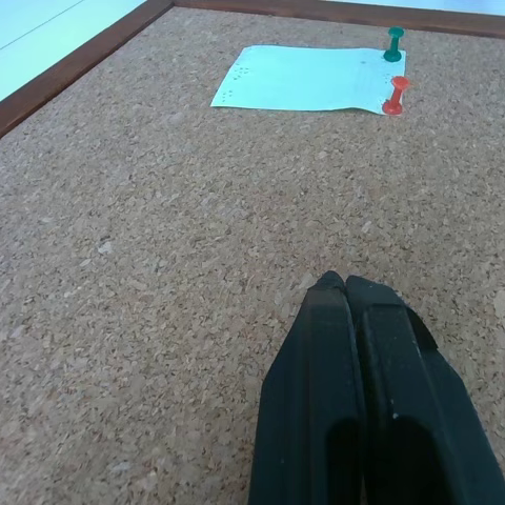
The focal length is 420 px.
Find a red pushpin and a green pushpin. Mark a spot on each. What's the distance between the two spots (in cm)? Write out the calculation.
Red pushpin: at (395, 95), depth ≈ 15.1 cm
Green pushpin: at (395, 43), depth ≈ 17.8 cm
Offset in the image plane ≈ 3.4 cm
Depth offset = 17.8 - 15.1 = 2.7 cm
Straight-line distance = √(offset in the image plane² + depth offset²) = √(3.4² + 2.7²) = 4.3 cm
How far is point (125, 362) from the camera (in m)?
0.099
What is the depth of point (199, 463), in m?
0.084
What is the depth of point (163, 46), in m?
0.201
